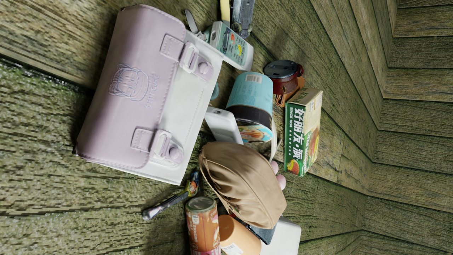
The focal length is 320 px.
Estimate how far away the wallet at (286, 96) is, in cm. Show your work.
Edge pixels: (303, 77), (276, 104)
Real span across the line of sight ≈ 10.6 cm
Span in the image = √((303 - 276)² + (104 - 77)²) = 38 px
Distance = focal length × real span / span in the image = 320 × 10.6 / 38 = 89.3 cm
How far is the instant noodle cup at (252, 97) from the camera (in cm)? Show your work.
Edge pixels: (249, 71), (249, 142)
Real span across the line of sight ≈ 14.3 cm
Span in the image = 142 - 71 = 71 px
Distance = focal length × real span / span in the image = 320 × 14.3 / 71 = 64.5 cm
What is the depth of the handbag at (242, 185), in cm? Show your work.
Edge pixels: (198, 158), (286, 206)
Real span across the line of sight ≈ 19.0 cm
Span in the image = √((286 - 198)² + (206 - 158)²) = 100 px
Distance = focal length × real span / span in the image = 320 × 19.0 / 100 = 60.8 cm
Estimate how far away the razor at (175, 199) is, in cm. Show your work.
Edge pixels: (143, 219), (199, 177)
Real span across the line of sight ≈ 11.9 cm
Span in the image = √((199 - 143)² + (219 - 177)²) = 70 px
Distance = focal length × real span / span in the image = 320 × 11.9 / 70 = 54.4 cm
